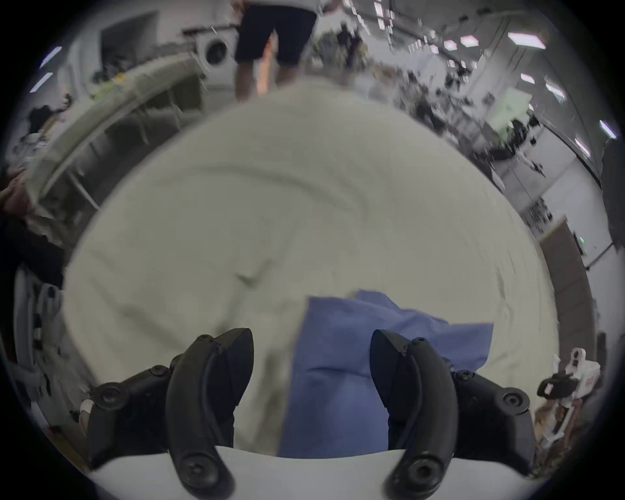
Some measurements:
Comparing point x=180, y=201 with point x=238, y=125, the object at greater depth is point x=238, y=125.
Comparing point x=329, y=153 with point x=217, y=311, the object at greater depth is point x=329, y=153.
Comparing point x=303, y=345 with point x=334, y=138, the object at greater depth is point x=334, y=138.
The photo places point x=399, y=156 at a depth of 428 millimetres.
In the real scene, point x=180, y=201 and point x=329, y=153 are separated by 277 millimetres, point to point.
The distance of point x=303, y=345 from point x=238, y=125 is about 429 millimetres.
